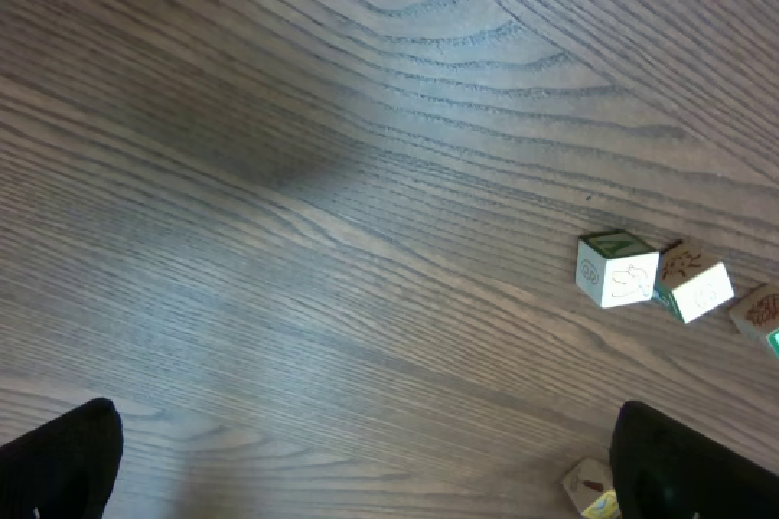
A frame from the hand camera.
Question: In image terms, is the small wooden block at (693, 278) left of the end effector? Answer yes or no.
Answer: no

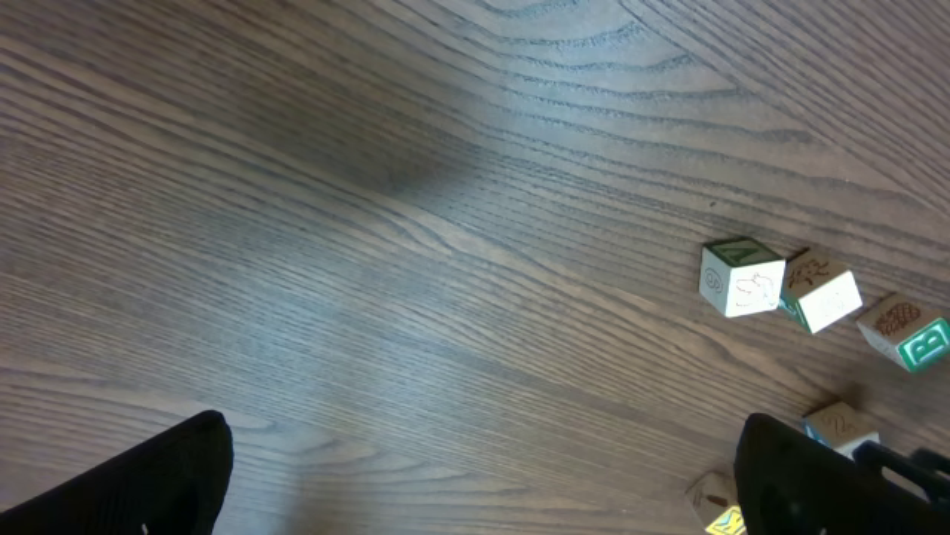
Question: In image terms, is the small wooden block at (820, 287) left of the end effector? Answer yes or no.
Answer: no

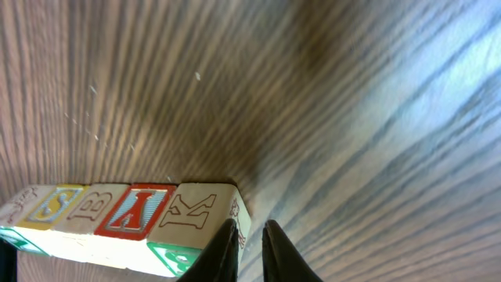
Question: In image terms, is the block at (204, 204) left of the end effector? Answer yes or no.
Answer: yes

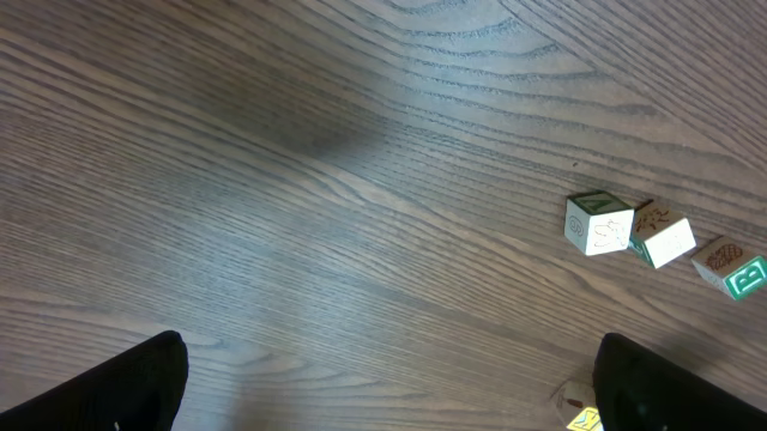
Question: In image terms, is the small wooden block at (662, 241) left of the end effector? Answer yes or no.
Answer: no

